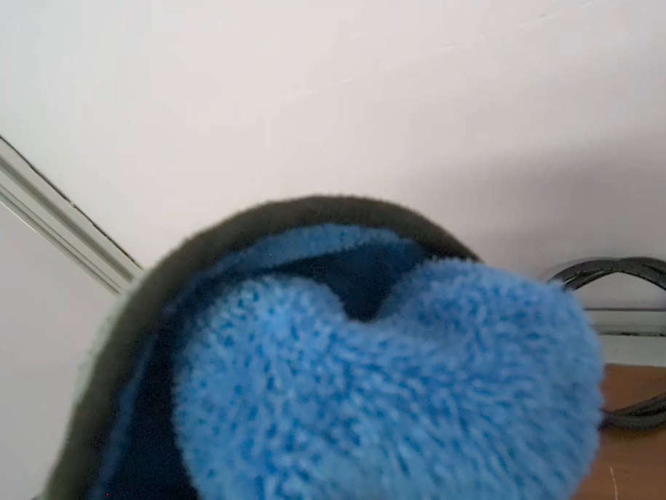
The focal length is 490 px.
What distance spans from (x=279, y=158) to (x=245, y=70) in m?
0.061

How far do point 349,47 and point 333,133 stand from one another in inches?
2.20

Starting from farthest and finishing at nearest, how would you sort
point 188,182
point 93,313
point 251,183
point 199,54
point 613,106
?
1. point 93,313
2. point 188,182
3. point 251,183
4. point 199,54
5. point 613,106

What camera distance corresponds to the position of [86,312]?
48.8cm

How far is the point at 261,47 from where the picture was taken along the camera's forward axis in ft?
0.885

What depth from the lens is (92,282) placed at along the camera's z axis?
0.496 meters

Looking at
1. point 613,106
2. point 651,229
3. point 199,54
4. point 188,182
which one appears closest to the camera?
point 613,106

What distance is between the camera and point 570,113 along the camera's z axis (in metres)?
0.231

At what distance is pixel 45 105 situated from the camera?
38.5 cm

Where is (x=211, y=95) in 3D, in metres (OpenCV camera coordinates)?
(-0.075, -0.088, 0.312)

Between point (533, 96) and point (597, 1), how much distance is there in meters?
0.045

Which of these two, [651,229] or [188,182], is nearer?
[651,229]

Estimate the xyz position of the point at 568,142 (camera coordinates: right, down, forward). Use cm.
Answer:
(11.6, -4.9, 24.2)

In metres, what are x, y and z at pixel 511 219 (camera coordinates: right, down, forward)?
(0.107, -0.016, 0.292)

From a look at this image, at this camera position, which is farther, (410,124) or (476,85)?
(410,124)

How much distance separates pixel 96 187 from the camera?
44.6 cm

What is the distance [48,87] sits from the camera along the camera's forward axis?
14.46 inches

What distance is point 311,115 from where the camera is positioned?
0.960 feet

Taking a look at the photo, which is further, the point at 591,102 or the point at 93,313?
the point at 93,313

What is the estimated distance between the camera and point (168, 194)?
41.3 cm

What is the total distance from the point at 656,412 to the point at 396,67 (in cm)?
22.1
